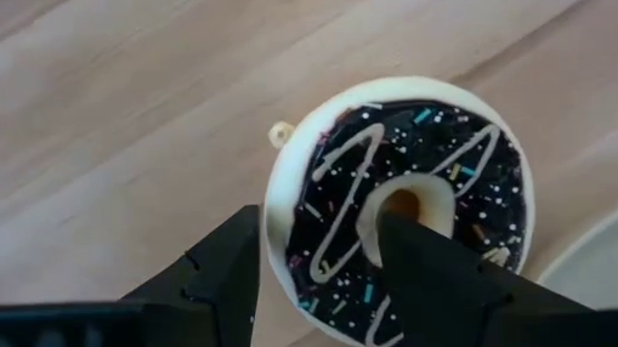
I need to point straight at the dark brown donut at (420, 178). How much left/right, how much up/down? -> 1.0 in right, 0.6 in up
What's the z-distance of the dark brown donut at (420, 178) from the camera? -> 4.1 in
